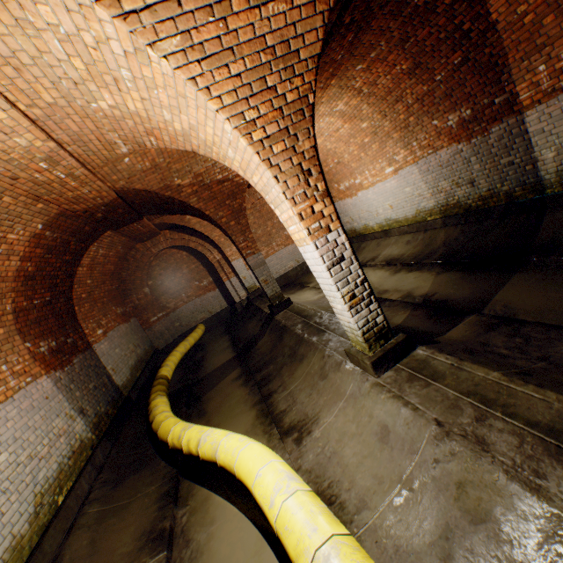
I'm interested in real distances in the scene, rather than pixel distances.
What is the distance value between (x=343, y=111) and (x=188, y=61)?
637cm

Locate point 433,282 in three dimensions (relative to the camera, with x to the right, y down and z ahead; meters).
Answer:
(3.27, 0.03, 6.06)

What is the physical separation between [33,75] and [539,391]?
4.99 m

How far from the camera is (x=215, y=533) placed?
3168 mm

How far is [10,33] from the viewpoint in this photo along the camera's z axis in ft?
6.63

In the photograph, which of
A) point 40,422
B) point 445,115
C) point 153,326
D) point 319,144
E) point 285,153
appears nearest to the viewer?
point 285,153

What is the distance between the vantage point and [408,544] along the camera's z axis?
6.75 ft

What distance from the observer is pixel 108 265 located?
9570 mm

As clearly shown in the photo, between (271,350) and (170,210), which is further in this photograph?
(170,210)

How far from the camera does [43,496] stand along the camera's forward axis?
3.85m

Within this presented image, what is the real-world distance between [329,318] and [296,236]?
292cm

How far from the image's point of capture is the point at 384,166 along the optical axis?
8492 mm

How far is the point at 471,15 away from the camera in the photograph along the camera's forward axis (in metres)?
4.50

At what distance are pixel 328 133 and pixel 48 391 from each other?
931cm

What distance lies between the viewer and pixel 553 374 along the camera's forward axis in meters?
2.55

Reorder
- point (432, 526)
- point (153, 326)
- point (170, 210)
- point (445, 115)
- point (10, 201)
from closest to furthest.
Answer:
point (432, 526) < point (10, 201) < point (445, 115) < point (170, 210) < point (153, 326)

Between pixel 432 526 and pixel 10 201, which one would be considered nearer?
pixel 432 526

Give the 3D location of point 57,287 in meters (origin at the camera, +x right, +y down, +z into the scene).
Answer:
(-5.11, 0.13, 6.43)

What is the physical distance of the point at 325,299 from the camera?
8.17 m

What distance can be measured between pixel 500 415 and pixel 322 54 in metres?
5.56

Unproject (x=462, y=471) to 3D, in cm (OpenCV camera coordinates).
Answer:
(134, 141, 209)

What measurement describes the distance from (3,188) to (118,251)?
21.3 ft

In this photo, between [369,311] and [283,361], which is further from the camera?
[283,361]
